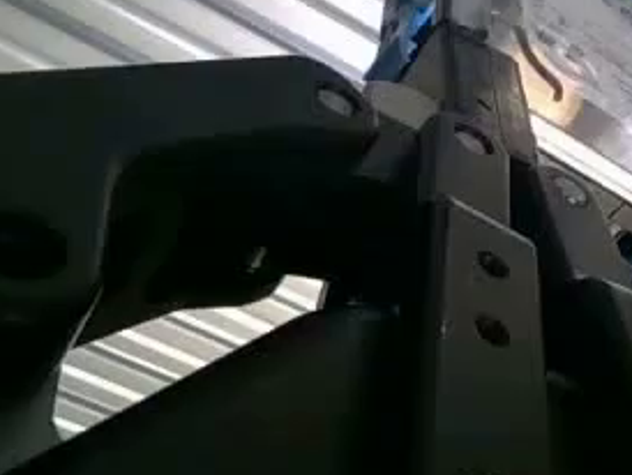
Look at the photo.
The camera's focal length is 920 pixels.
Q: How long would a straight line from the disk at pixel (x=587, y=38) to pixel (x=206, y=181) be (meters)? Roughly is fine. Use a full sentence.
A: Between the disk at pixel (x=587, y=38) and pixel (x=206, y=181), the distance is 0.17 meters.
Q: For this image, determine the depth of pixel (x=206, y=181). Answer in meters. Roughly is fine. Tell me briefly.
A: In camera coordinates, pixel (x=206, y=181) has a depth of 0.10 meters.
Q: Given the disk at pixel (x=587, y=38) and pixel (x=185, y=386), return the one closer to the camera. Use a full sentence.
A: Between the disk at pixel (x=587, y=38) and pixel (x=185, y=386), the one that comes first in depth is pixel (x=185, y=386).
Q: What distance is pixel (x=215, y=432) from the camera at (meters)? Roughly is fine. Use a full sentence.
A: Seen from the camera, pixel (x=215, y=432) lies at a depth of 0.08 meters.
Q: From pixel (x=130, y=86), how far is pixel (x=215, y=432) (meters)? Roughly is fine. Tell me briefly.
A: As the crow flies, pixel (x=130, y=86) to pixel (x=215, y=432) is 0.04 meters.
Q: Guess how far pixel (x=497, y=109) is from the lens. Answer in meters. Roughly is fine. Use a full sentence.
A: From where the picture was taken, pixel (x=497, y=109) is about 0.14 meters away.
